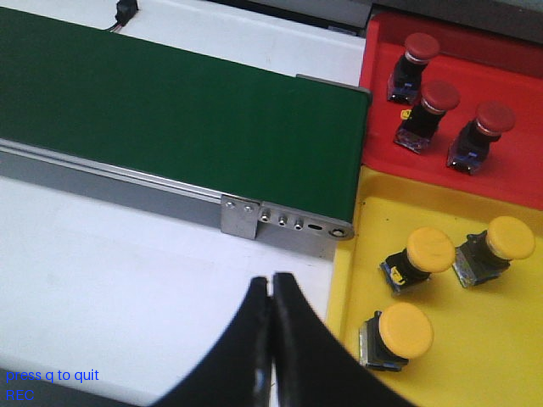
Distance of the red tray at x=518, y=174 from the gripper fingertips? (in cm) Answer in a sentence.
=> The straight-line distance between the gripper tips and the red tray at x=518, y=174 is 44.6 cm.
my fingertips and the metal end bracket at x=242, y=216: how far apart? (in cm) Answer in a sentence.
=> Measured from the fingertips, the metal end bracket at x=242, y=216 is 24.9 cm away.
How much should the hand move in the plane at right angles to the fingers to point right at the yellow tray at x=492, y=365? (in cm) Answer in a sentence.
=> In the wrist camera view, aligning the jaws with the yellow tray at x=492, y=365 takes a move of 18.5 cm right and 19.1 cm down.
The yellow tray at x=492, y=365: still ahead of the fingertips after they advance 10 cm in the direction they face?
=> yes
